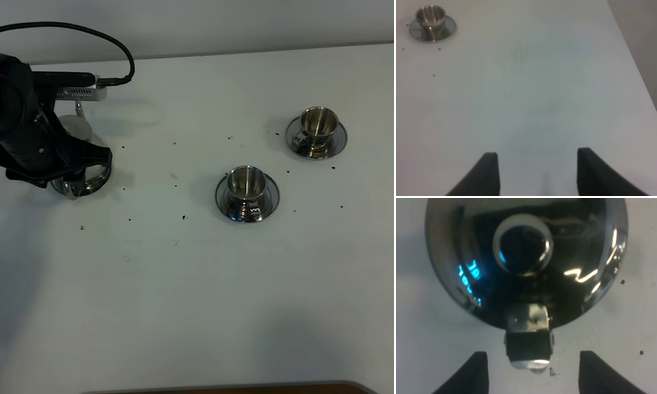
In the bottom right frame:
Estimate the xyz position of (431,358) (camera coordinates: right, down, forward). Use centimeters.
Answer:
(-7.7, 5.2, 20.3)

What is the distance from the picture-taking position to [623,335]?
19.9 centimetres

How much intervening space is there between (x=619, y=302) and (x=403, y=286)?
0.566 ft

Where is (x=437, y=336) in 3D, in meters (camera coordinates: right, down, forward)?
(-0.071, 0.034, 0.202)

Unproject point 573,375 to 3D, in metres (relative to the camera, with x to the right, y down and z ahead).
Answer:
(0.038, 0.065, 0.200)

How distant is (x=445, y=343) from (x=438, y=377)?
0.096ft

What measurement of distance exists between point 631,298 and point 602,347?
45 millimetres

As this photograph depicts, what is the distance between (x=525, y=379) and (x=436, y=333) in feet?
0.265

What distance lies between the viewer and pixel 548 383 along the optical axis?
20.0cm

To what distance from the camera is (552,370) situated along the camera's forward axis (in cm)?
20.0

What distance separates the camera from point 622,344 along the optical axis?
19.9cm

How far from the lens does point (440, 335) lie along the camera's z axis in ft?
0.662

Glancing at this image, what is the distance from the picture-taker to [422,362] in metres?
0.204

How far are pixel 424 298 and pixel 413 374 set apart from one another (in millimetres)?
63

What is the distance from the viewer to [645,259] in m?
0.198

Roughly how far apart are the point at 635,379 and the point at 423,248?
0.648 ft

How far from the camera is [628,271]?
19.7cm

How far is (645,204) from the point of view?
0.196 metres
